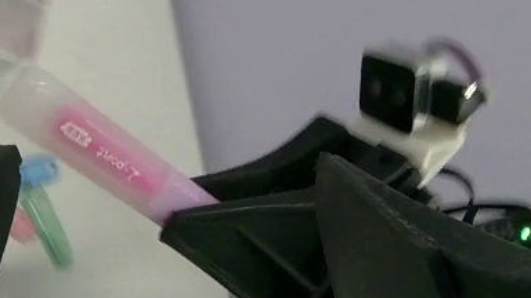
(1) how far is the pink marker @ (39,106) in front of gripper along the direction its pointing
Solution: Approx. 4.7 centimetres.
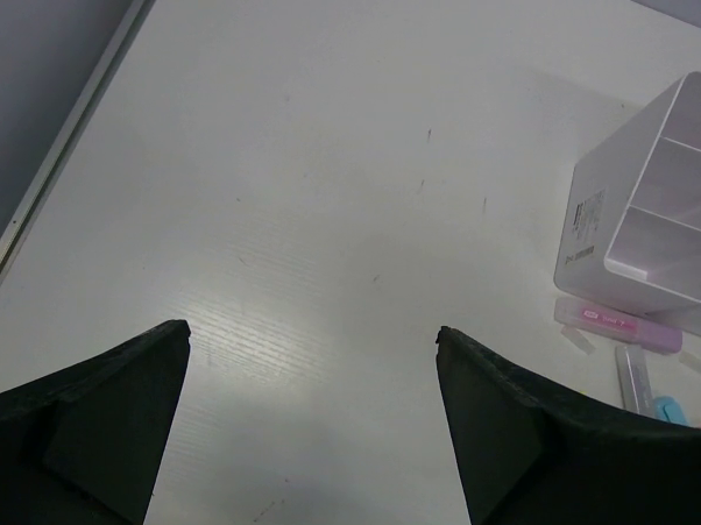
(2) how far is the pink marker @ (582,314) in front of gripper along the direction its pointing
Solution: Approx. 15.9 centimetres.
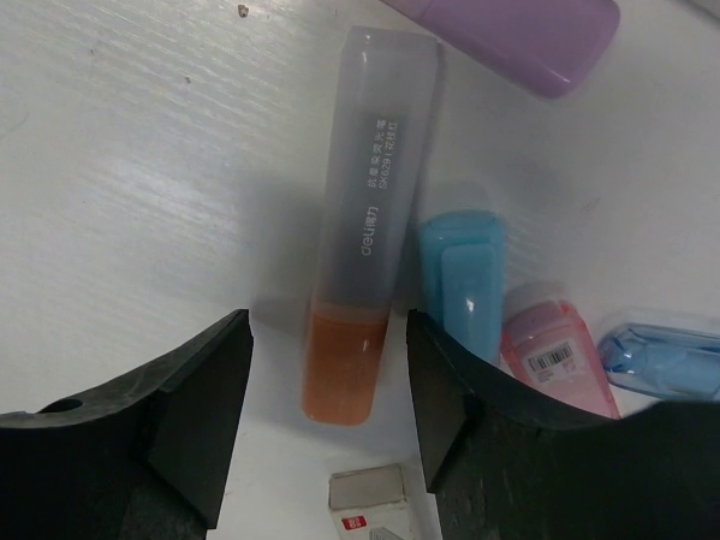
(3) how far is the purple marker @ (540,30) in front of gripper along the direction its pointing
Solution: Approx. 2.3 centimetres.
